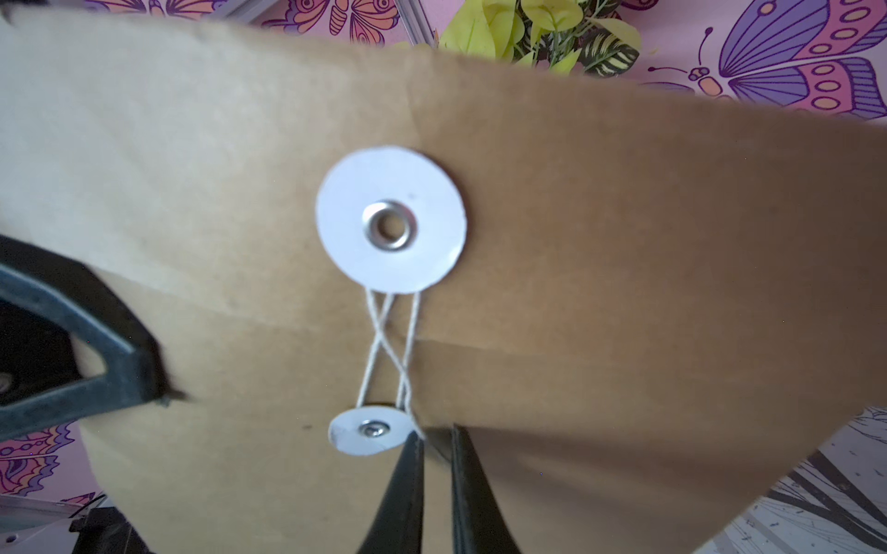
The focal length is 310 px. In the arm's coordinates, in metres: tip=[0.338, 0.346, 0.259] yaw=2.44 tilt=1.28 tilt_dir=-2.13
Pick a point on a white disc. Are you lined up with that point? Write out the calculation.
White disc: at (391, 218)
Where the gripper would land if lowered straight down: (438, 448)
Error right in the picture ≈ 0.023 m (as if seen from straight overhead; perspective puts the point's pixel left of the landing spot)
Error up in the picture ≈ 0.014 m
Picture right, in the arm's axes = (cos(yaw), sin(yaw)) = (cos(2.44), sin(2.44)) = (-0.764, 0.645)
Picture up, in the arm's axes = (-sin(yaw), cos(yaw)) = (-0.645, -0.764)
Move = error right * picture right + error up * picture up = 0.023 * (-0.764, 0.645) + 0.014 * (-0.645, -0.764) = (-0.027, 0.004) m
New position = tip + move = (0.338, 0.346) + (-0.027, 0.004) = (0.311, 0.350) m
Length of the move = sqrt((-0.027)^2 + 0.004^2) = 0.027 m
Lined up (within 0.02 m)? 0.027 >= 0.02, so no
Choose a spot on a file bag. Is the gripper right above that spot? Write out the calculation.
File bag: at (624, 215)
Where the gripper would land if lowered straight down: (438, 448)
Error right in the picture ≈ 0.061 m
Error up in the picture ≈ 0.015 m
Picture right, in the arm's axes = (cos(yaw), sin(yaw)) = (cos(2.44), sin(2.44)) = (-0.764, 0.645)
Picture up, in the arm's axes = (-sin(yaw), cos(yaw)) = (-0.645, -0.764)
Move = error right * picture right + error up * picture up = 0.061 * (-0.764, 0.645) + 0.015 * (-0.645, -0.764) = (-0.056, 0.028) m
New position = tip + move = (0.338, 0.346) + (-0.056, 0.028) = (0.282, 0.374) m
Length of the move = sqrt((-0.056)^2 + 0.028^2) = 0.063 m
Lined up (within 0.02 m)? 0.063 >= 0.02, so no
